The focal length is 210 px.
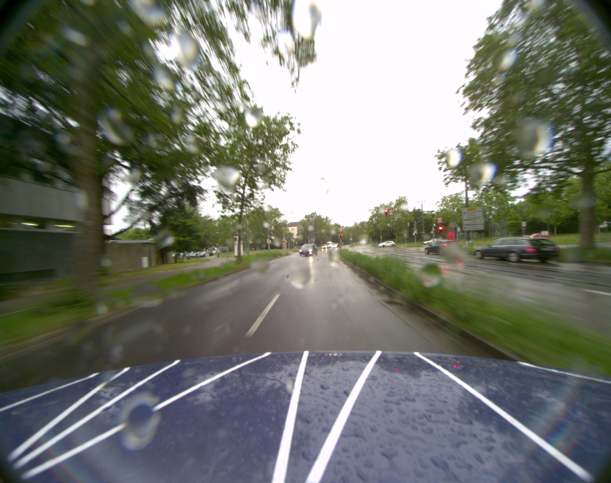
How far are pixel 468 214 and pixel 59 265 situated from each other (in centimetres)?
3537

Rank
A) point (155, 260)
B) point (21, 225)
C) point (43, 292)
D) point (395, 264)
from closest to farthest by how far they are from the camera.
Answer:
1. point (395, 264)
2. point (43, 292)
3. point (21, 225)
4. point (155, 260)

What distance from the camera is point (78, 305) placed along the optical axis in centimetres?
511

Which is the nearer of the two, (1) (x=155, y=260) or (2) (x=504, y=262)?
(2) (x=504, y=262)

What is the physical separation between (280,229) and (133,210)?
62.8 metres

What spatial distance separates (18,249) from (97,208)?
13.2ft

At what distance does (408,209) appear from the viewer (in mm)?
66205

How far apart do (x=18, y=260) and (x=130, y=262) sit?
7066 millimetres

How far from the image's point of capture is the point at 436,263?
15.7 meters

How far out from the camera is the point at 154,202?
15.9 m

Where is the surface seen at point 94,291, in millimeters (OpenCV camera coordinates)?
(-5622, 1260, 5695)

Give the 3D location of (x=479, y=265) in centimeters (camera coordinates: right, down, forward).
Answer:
(1088, 139, 1351)

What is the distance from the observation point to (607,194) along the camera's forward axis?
43593 mm

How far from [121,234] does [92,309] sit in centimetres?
1136

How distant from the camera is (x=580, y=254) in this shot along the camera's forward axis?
40.3 feet

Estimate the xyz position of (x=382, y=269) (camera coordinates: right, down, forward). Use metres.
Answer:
(3.35, 1.11, 9.43)

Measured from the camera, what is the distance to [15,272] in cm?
1140

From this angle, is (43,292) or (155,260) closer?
(43,292)

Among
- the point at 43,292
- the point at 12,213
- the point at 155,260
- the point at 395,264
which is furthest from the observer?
the point at 155,260

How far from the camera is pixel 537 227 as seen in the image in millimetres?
60165

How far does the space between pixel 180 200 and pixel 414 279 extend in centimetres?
1589

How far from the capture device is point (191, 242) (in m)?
26.5

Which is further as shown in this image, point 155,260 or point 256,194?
point 155,260
